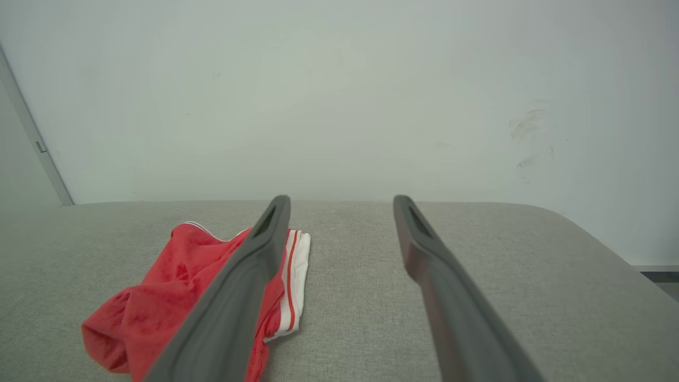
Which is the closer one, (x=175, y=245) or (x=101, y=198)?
(x=175, y=245)

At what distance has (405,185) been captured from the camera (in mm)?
691

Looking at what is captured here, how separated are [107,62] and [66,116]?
0.248m

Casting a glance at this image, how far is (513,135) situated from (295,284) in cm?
61.0

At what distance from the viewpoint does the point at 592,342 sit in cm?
22.3

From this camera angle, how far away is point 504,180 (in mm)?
653

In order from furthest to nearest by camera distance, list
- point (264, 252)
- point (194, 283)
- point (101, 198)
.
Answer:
point (101, 198) > point (194, 283) > point (264, 252)

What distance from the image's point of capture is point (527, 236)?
0.379m

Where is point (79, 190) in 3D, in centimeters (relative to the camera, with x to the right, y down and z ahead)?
(-88.0, 0.9, 83.0)

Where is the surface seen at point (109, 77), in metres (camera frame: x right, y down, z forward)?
(-0.621, -0.299, 0.664)

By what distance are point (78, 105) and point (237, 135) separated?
1.612 feet

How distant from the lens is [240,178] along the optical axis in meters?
0.738

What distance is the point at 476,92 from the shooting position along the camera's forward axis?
58.2cm

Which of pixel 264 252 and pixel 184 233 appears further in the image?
pixel 184 233

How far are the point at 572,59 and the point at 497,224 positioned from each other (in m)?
0.434

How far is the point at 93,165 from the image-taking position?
782 millimetres

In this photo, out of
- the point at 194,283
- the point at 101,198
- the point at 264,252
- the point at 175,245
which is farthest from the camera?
the point at 101,198

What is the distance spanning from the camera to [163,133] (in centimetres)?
71.2

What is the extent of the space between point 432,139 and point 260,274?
62.8cm

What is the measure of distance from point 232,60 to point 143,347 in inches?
24.69

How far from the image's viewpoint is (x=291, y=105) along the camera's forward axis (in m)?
0.642

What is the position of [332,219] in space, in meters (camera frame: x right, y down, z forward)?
(-0.013, 0.054, 0.436)

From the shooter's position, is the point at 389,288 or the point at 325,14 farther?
the point at 325,14
